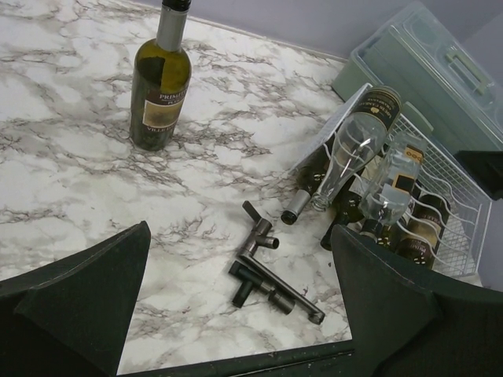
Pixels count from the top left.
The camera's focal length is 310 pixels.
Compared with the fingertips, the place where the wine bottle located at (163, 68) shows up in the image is higher.
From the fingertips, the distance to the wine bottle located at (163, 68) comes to 31.6 centimeters.
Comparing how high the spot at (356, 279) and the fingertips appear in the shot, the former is lower.
